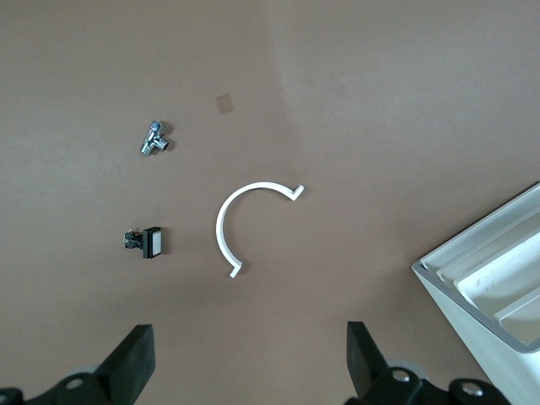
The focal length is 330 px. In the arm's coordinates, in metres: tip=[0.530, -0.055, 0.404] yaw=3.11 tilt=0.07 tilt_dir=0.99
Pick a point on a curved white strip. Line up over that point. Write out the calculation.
Curved white strip: at (263, 185)
Going straight down, the gripper lands at: (275, 207)
Offset right in the picture: about -0.019 m
Offset up in the picture: about 0.038 m
Picture right, in the arm's axes = (cos(yaw), sin(yaw)) = (cos(3.11), sin(3.11)) = (-1.000, 0.032)
Picture up, in the arm's axes = (-sin(yaw), cos(yaw)) = (-0.032, -1.000)
Move = offset right * picture right + offset up * picture up = -0.019 * (-1.000, 0.032) + 0.038 * (-0.032, -1.000) = (0.018, -0.039) m
Target = tip + move = (0.530, -0.055) + (0.018, -0.039) = (0.548, -0.094) m
Length of the move = sqrt(0.018^2 + (-0.039)^2) = 0.043 m
Already lined up (within 0.02 m)? 0.043 >= 0.02, so no
